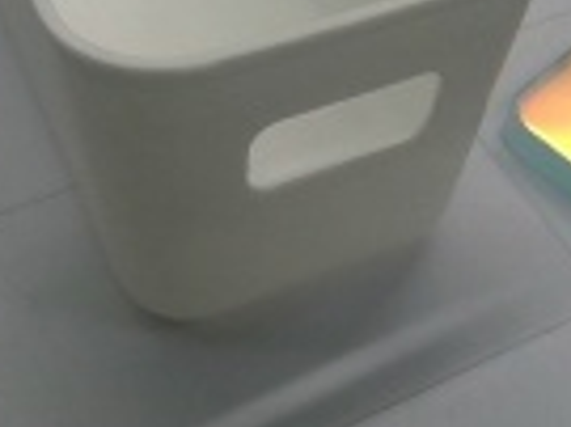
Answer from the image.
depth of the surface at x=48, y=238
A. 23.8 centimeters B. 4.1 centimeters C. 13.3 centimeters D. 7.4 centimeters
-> A.
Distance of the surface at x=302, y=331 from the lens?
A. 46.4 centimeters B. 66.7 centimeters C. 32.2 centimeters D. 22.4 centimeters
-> D.
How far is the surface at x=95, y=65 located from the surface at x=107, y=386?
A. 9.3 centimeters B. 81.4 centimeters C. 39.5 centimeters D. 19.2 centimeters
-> A.
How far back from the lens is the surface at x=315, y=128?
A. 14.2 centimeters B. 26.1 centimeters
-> B.
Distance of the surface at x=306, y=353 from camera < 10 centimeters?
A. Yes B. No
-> B.
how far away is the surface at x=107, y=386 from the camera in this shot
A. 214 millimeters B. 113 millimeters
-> A.
